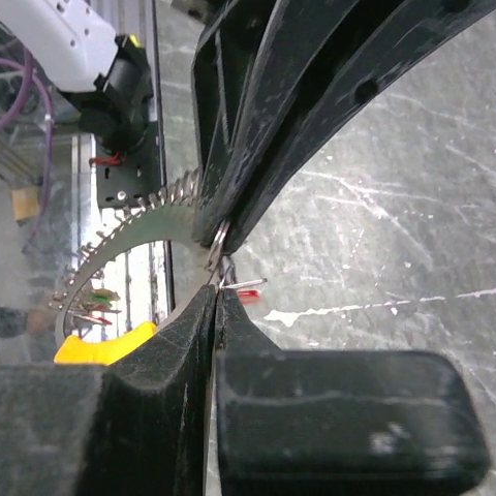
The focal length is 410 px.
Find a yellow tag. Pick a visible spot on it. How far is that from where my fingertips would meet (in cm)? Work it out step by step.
Where the fingertips would meet: pixel (225, 291), depth ≈ 14.9 cm
Yellow tag: pixel (25, 196), depth ≈ 51.9 cm
Forward = object depth - fingertip depth = 51.9 - 14.9 = 37.0 cm
Right of the fingertips ≈ -26.5 cm
Down from the fingertips ≈ -7.9 cm
Straight-line distance = √(forward² + right² + down²) = √(37.0² + (-26.5)² + (-7.9)²) = 46.2 cm
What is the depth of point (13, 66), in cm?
57.0
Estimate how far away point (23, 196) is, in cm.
51.9
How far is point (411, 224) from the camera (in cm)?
50.1
